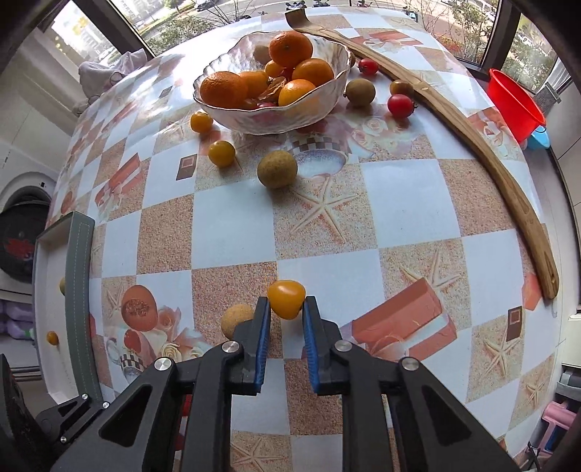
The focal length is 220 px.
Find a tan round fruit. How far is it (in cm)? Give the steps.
Position in the image: (277, 169)
Edge pixels: (257, 175), (296, 162)
Span in the image = √((296 − 257)² + (175 − 162)²) = 41 px
Real span ≈ 2.7 cm
Distance from the camera = focal length × real span / span in the image = 220 × 2.7 / 41 = 14.5 cm
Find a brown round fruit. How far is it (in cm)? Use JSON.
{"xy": [360, 90], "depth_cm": 14.1}
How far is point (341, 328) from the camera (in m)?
0.128
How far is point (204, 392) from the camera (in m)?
0.054
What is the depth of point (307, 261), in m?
0.141
